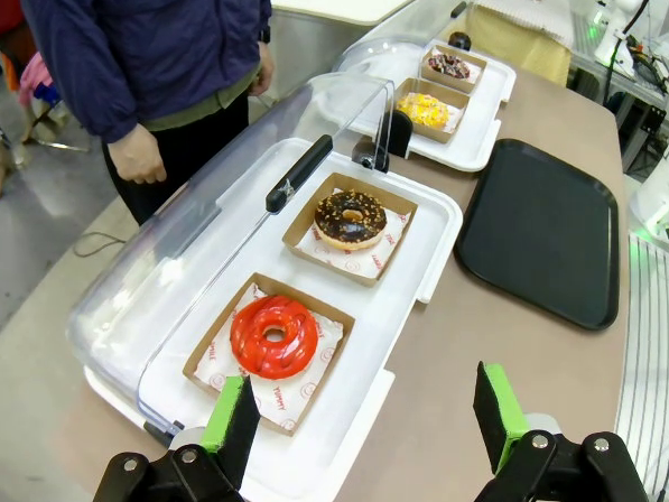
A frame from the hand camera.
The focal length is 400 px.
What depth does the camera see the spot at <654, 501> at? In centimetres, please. Estimated at 42.4 cm.
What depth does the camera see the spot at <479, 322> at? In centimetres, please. Estimated at 47.4 cm.
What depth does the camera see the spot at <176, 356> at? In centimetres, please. Estimated at 42.3 cm.
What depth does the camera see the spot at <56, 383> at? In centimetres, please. Estimated at 118.7 cm.
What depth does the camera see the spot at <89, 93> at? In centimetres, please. Estimated at 45.9 cm.
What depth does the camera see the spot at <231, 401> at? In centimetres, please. Estimated at 11.7 cm.
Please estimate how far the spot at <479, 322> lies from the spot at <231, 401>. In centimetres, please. Looks like 41.7 cm.
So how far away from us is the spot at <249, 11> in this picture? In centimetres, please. 58.0 cm, roughly.
